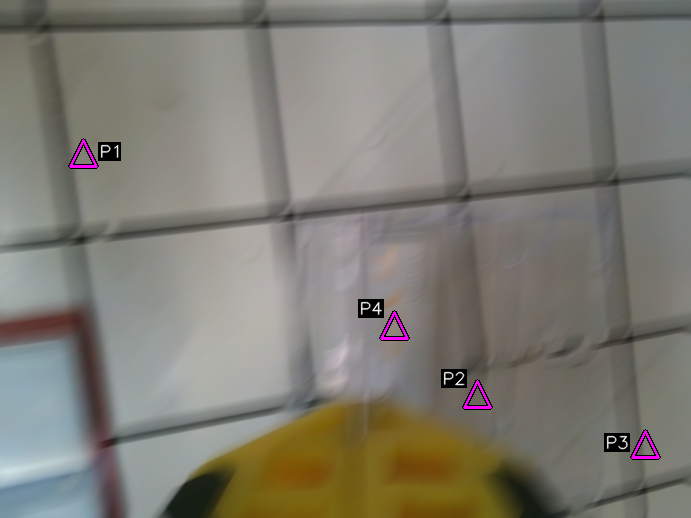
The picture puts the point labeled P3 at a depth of 27 centimetres.
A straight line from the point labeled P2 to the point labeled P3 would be 13 centimetres long.
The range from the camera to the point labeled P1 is 20 centimetres.
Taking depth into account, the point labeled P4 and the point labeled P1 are 18 centimetres apart.
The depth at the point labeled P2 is 25 centimetres.
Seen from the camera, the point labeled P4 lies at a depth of 23 centimetres.
